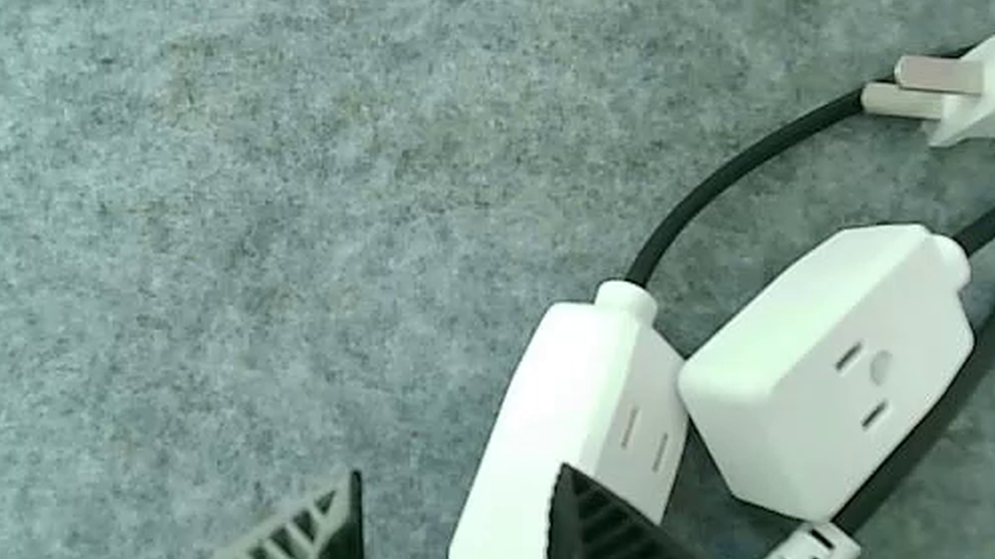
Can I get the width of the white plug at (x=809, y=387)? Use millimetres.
33 millimetres
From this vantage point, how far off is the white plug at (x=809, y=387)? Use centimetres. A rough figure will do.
14 centimetres
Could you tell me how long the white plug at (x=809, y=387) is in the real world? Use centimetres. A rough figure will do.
6 centimetres
